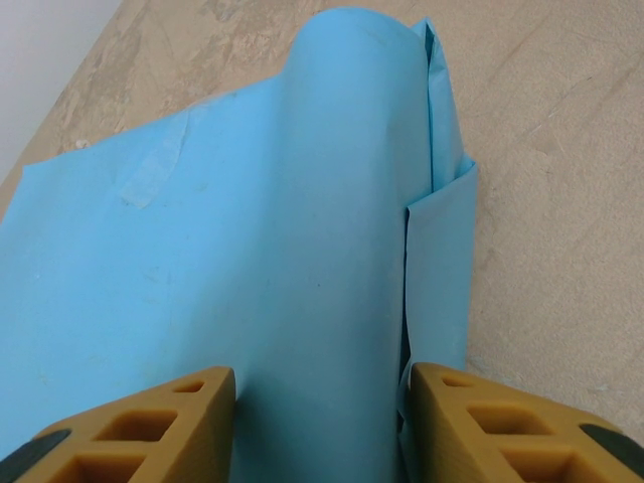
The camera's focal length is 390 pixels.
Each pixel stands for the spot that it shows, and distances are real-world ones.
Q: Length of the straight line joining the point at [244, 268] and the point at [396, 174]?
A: The distance is about 4.8 cm.
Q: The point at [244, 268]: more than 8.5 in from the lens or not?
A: no
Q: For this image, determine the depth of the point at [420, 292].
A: I'd estimate 9.5 cm.
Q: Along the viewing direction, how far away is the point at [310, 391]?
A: The depth is 7.6 cm.
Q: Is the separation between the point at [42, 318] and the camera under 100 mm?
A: no
